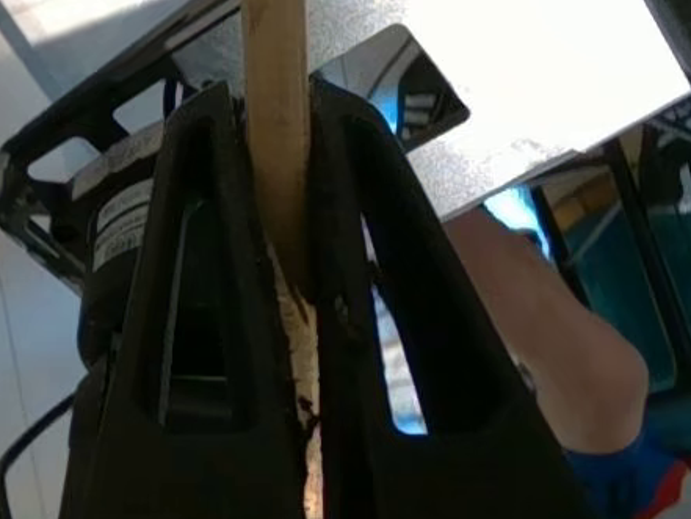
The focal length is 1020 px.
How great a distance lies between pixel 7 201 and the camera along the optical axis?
17.43 inches

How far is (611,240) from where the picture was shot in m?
1.717

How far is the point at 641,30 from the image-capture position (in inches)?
15.51

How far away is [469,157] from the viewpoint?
0.435 meters

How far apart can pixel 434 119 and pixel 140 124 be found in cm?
12.3

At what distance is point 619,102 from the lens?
16.42 inches

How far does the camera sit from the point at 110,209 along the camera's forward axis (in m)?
0.410

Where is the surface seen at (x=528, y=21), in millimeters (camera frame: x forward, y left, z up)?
(388, -66, 90)

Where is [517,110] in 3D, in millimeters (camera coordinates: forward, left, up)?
(419, -66, 61)

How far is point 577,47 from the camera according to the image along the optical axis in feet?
1.304

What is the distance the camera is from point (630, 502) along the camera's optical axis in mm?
1423

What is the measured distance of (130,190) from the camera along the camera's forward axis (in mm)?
409

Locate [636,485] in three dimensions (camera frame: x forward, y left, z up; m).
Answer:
(1.437, -0.370, -0.292)
